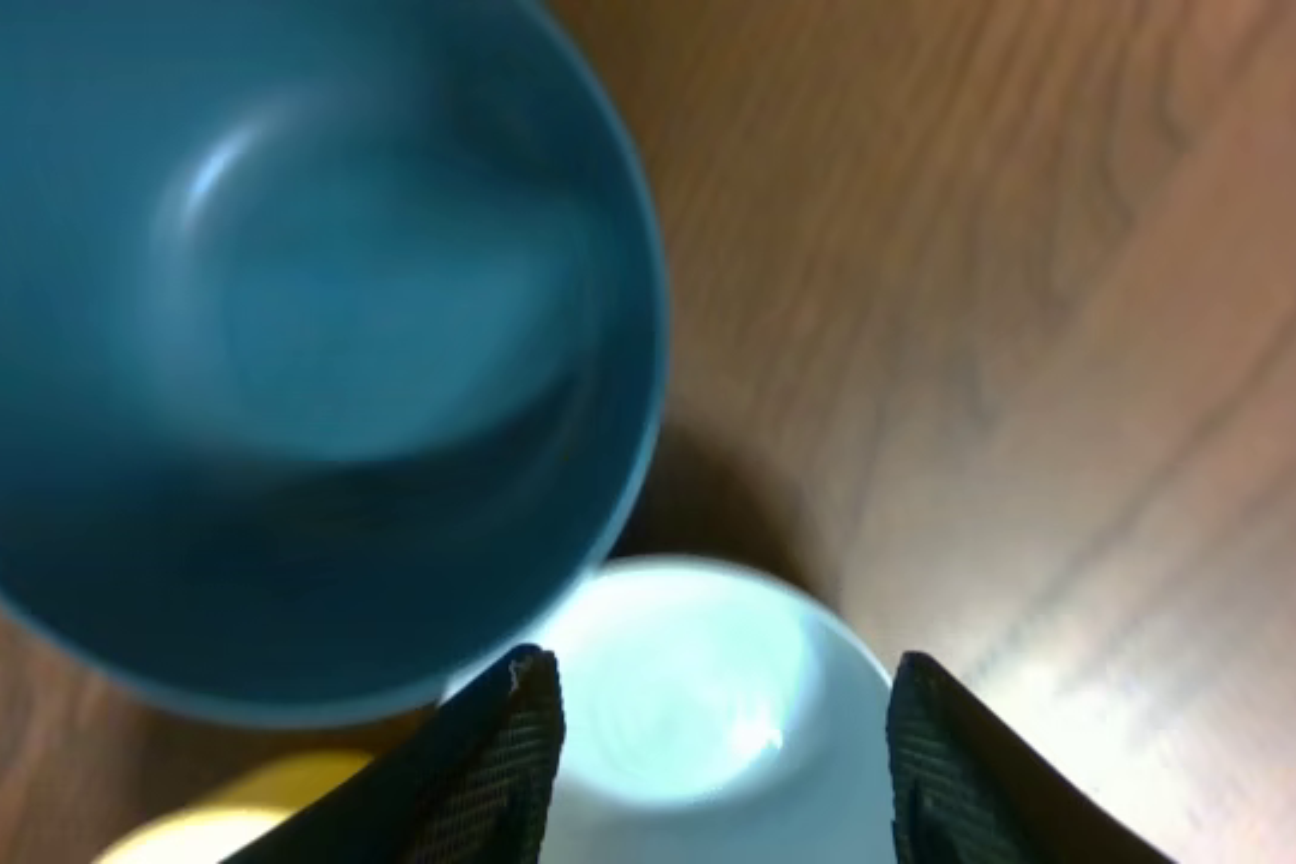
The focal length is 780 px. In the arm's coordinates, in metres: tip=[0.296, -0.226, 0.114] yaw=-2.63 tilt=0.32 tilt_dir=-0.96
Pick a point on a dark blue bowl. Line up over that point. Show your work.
Dark blue bowl: pixel (308, 267)
Spot straight below the gripper: (731, 505)
Error right in the picture ≈ -0.116 m
Error up in the picture ≈ 0.064 m
Picture right, in the arm's axes = (cos(yaw), sin(yaw)) = (cos(-2.63), sin(-2.63)) = (-0.872, -0.490)
Picture up, in the arm's axes = (-sin(yaw), cos(yaw)) = (0.490, -0.872)
Move = error right × picture right + error up × picture up = -0.116 × (-0.872, -0.490) + 0.064 × (0.490, -0.872) = (0.133, 0.001) m
Goal = tip + move = (0.296, -0.226) + (0.133, 0.001) = (0.429, -0.225) m
Distance to move = √(0.133² + 0.001²) = 0.133 m
Lined up before moving (within 0.02 m)? 0.133 ≥ 0.02, so no
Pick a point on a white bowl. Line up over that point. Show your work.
White bowl: pixel (726, 682)
Spot straight below the gripper: (731, 505)
Error right in the picture ≈ -0.002 m
Error up in the picture ≈ -0.052 m
Picture right, in the arm's axes = (cos(yaw), sin(yaw)) = (cos(-2.63), sin(-2.63)) = (-0.872, -0.490)
Picture up, in the arm's axes = (-sin(yaw), cos(yaw)) = (0.490, -0.872)
Move = error right × picture right + error up × picture up = -0.002 × (-0.872, -0.490) + (-0.052) × (0.490, -0.872) = (-0.024, 0.046) m
Goal = tip + move = (0.296, -0.226) + (-0.024, 0.046) = (0.272, -0.180) m
Distance to move = √((-0.024)² + 0.046²) = 0.052 m
Lined up before moving (within 0.02 m)? 0.052 ≥ 0.02, so no
